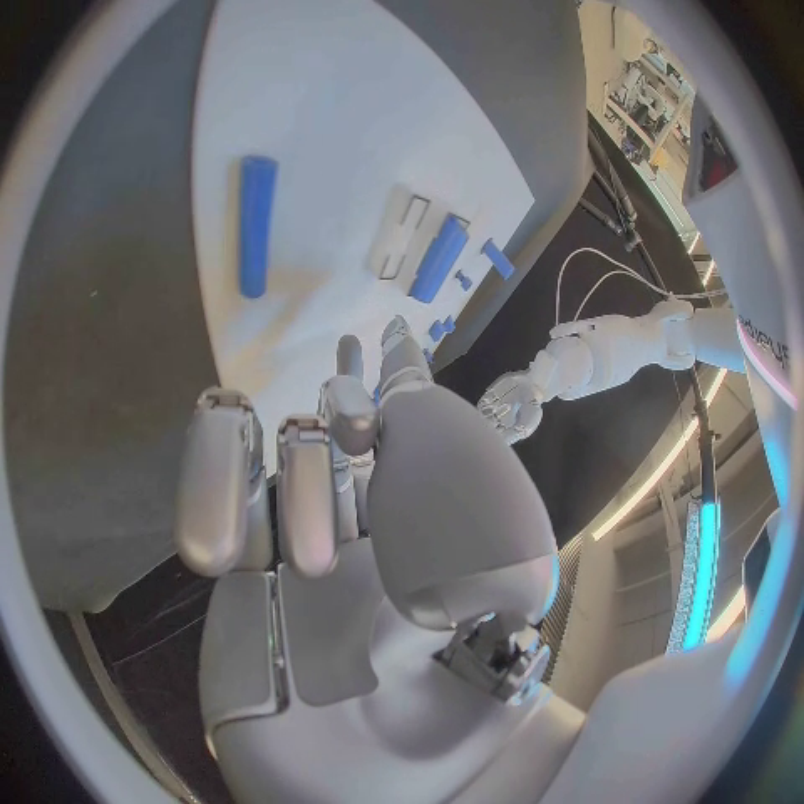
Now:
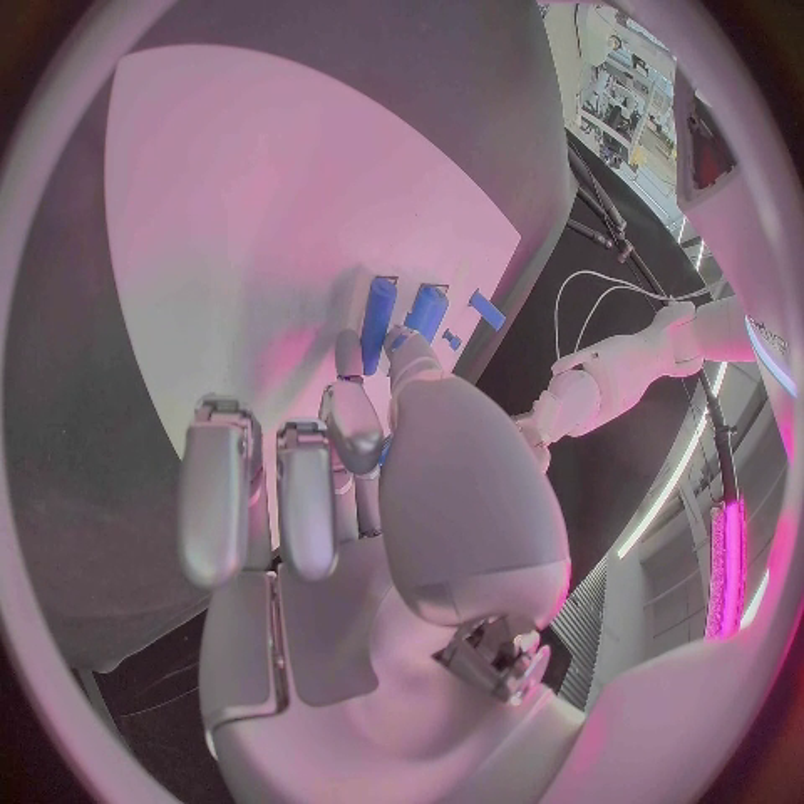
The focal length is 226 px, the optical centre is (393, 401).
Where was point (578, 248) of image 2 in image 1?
[588, 228]
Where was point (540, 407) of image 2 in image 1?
[535, 366]
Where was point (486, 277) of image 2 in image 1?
[500, 229]
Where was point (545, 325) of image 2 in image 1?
[547, 293]
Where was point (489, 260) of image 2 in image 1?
[504, 213]
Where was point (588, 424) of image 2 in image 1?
[580, 390]
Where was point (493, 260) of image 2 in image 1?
[507, 214]
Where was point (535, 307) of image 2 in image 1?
[539, 274]
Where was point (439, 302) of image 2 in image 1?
[460, 234]
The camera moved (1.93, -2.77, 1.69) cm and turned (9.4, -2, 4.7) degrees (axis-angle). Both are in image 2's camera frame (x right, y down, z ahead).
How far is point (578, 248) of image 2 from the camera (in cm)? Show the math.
Match in image 1: (588, 228)
Lens distortion: too large to triangulate
Depth ≈ 48.6 cm
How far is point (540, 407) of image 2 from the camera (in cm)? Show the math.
Match in image 1: (535, 366)
Lens distortion: too large to triangulate
Depth ≈ 31.9 cm
